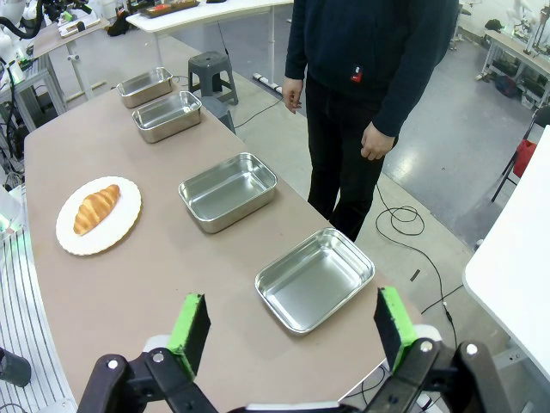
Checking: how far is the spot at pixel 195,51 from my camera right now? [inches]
125.5
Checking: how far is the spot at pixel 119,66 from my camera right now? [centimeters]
300.2
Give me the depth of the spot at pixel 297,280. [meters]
0.551
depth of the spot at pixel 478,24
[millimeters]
3569
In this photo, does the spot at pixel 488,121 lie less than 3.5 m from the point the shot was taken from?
yes
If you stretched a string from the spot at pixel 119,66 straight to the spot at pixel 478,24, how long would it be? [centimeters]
528.4
